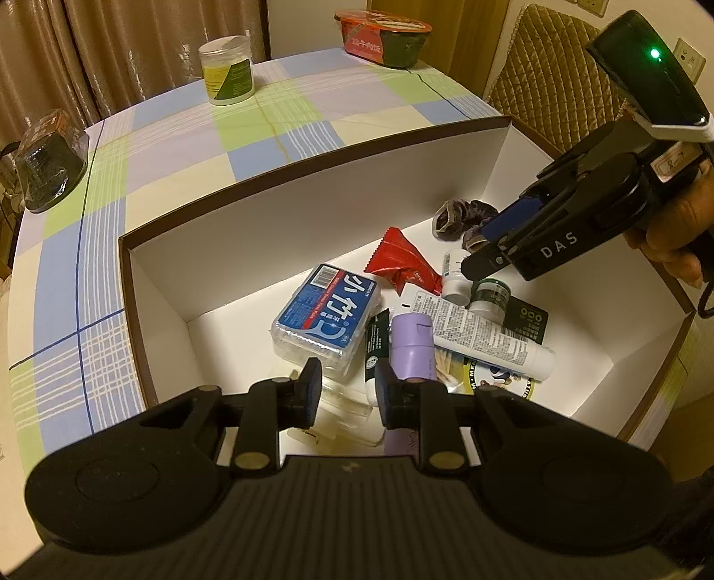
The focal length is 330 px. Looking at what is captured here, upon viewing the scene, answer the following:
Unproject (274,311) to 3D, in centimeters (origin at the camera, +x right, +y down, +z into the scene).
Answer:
(-6.4, 1.9, 26.8)

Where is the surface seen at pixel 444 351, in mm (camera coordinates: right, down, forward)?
(69, 48, 241)

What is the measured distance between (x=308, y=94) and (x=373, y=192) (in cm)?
32.0

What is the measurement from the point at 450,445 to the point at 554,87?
3.164 feet

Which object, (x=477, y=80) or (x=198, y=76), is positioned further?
(x=198, y=76)

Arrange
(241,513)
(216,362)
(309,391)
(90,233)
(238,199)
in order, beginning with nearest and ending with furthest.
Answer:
(241,513) → (309,391) → (238,199) → (216,362) → (90,233)

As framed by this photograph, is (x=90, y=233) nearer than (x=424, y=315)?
No

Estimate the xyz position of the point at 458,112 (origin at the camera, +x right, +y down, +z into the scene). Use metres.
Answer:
(0.169, -0.276, 0.457)

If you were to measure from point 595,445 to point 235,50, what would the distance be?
55.1 cm

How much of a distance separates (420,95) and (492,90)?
0.556 m

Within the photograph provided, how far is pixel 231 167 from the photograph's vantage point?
1.196ft

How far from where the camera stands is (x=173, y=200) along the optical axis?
1.097ft

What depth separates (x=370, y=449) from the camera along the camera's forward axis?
8.09 inches

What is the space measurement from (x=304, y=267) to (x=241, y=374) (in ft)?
0.341

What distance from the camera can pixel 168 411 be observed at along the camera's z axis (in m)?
0.075

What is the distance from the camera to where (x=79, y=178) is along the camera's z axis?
35.2cm

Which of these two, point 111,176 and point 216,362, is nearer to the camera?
point 216,362

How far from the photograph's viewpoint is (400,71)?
1.729 ft

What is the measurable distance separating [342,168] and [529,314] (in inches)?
7.99

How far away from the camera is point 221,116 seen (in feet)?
1.397

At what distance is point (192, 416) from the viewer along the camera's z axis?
0.242 feet

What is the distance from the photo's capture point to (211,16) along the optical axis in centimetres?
92.7

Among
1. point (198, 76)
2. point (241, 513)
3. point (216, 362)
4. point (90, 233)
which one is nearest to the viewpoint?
point (241, 513)
